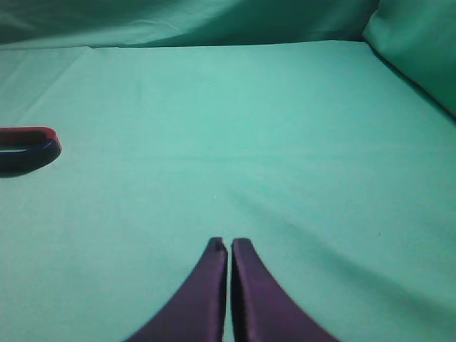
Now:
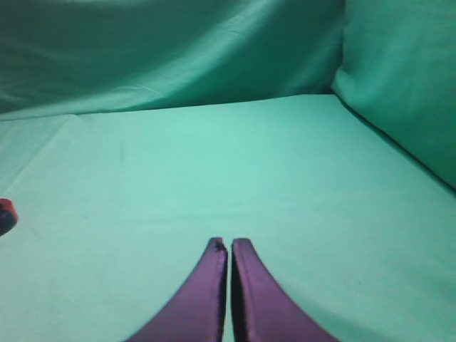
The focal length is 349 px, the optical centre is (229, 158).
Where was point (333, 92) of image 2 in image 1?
[365, 39]
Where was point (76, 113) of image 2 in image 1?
[91, 46]
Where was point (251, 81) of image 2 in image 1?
[277, 22]
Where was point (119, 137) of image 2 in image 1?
[136, 73]
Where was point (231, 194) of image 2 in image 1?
[251, 137]
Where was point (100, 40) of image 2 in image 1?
out of view
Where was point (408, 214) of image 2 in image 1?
[436, 169]
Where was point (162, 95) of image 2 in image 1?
[180, 31]
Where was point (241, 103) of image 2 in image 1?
[264, 46]
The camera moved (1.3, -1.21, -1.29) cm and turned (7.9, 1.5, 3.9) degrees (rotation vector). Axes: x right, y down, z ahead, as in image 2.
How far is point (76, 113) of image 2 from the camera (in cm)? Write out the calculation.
Match in image 1: (91, 46)
Lens distortion: small
Corrected for the turn = (91, 46) rotated by (-7.9, -1.5, -3.9) degrees = (79, 106)
Parallax in y = 106 − 113 = -7 px, too small to triangulate
Depth by eye ≈ 72.6 cm
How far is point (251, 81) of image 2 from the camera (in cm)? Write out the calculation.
Match in image 1: (277, 22)
Lens distortion: small
Corrected for the turn = (277, 22) rotated by (-7.9, -1.5, -3.9) degrees = (259, 73)
Parallax in x = 259 − 251 = 8 px, too small to triangulate
Depth by eye ≈ 71.1 cm
